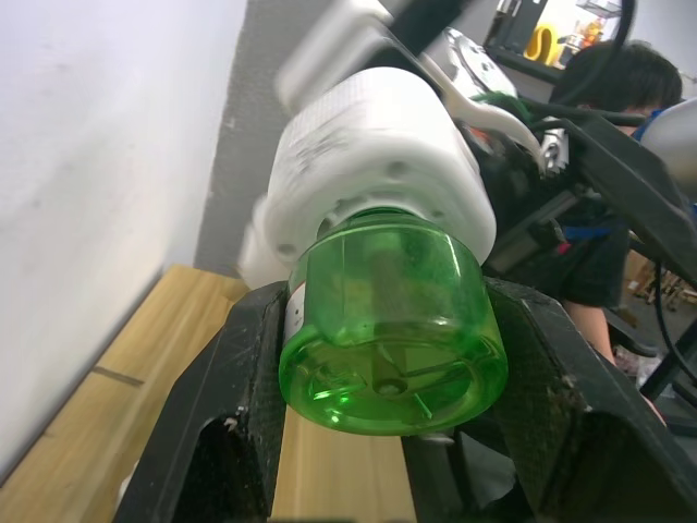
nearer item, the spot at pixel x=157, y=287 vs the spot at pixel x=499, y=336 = spot at pixel x=499, y=336
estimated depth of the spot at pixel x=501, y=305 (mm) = 80
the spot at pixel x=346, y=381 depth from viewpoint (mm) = 77
